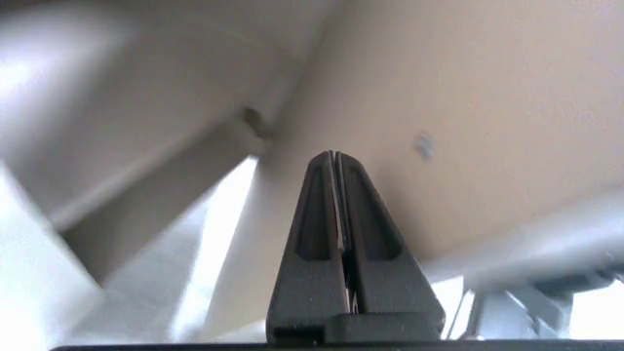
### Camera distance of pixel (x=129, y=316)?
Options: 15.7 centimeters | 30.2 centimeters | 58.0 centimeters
58.0 centimeters

